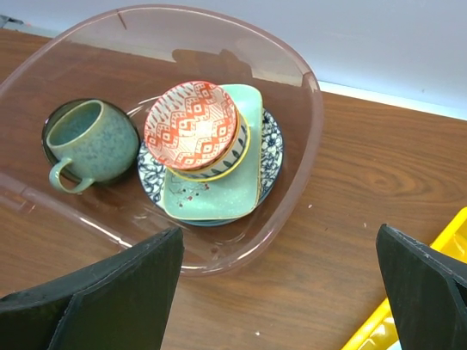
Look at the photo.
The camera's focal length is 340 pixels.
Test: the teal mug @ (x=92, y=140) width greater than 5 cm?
Yes

